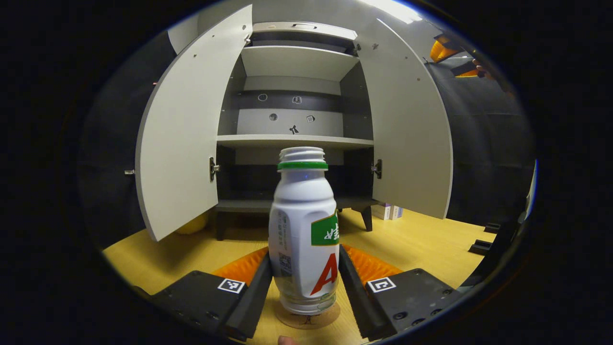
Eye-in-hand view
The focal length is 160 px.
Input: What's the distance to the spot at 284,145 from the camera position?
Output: 47.8 centimetres.
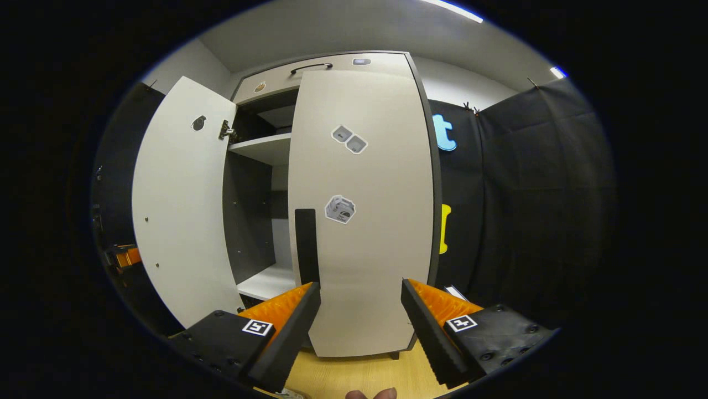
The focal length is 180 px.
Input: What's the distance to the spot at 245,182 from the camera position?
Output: 46.9 centimetres.
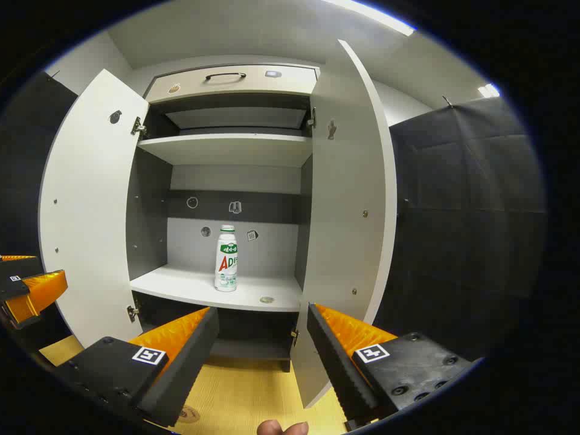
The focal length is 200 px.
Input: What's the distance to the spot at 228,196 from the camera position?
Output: 68.4 centimetres.
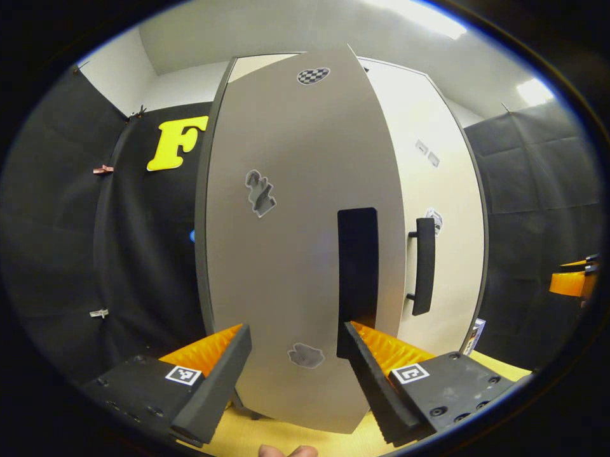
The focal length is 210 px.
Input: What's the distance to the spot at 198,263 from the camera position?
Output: 26.1 centimetres.
